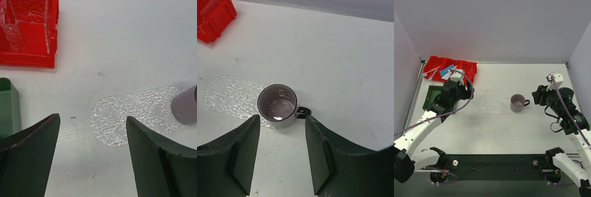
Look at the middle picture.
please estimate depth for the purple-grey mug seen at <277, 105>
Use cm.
~43.3 centimetres
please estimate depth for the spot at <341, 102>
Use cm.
~44.3 centimetres
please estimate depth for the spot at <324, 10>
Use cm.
~58.3 centimetres
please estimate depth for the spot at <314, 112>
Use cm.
~43.6 centimetres
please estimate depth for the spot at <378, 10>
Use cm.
~55.6 centimetres
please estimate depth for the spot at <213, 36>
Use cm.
~53.2 centimetres
